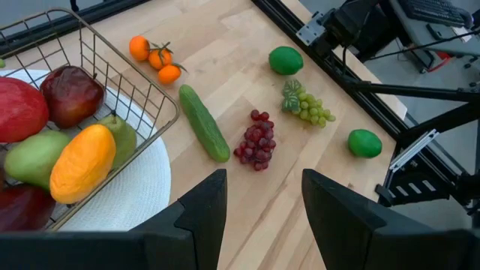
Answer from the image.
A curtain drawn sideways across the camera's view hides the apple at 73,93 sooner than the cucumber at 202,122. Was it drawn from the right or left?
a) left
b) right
a) left
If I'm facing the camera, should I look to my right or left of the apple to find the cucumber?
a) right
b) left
b) left
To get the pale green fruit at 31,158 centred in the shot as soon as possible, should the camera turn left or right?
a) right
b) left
b) left
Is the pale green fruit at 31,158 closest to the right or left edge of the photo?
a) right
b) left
b) left
